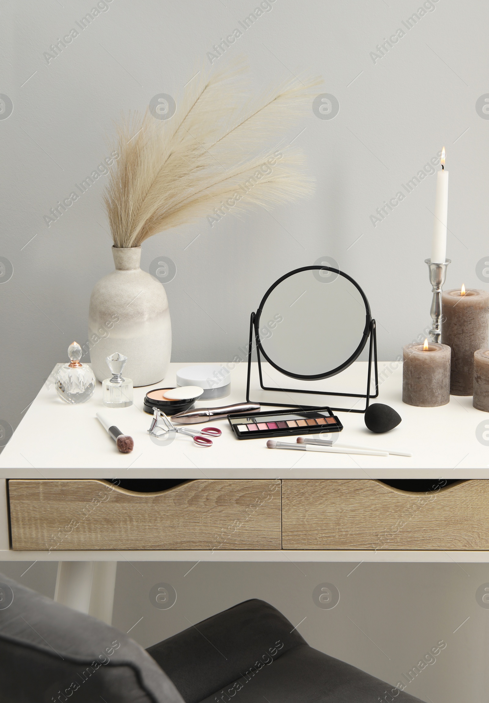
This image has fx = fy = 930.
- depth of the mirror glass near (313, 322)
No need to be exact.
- About 1.38m from the camera.
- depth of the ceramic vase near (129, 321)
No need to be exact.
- About 1.38m from the camera.
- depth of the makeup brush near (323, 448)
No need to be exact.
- About 1.20m from the camera.
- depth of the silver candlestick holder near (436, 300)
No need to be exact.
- About 1.39m from the camera.
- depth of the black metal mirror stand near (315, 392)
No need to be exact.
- About 1.37m from the camera.
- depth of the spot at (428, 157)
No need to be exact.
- About 1.50m from the camera.
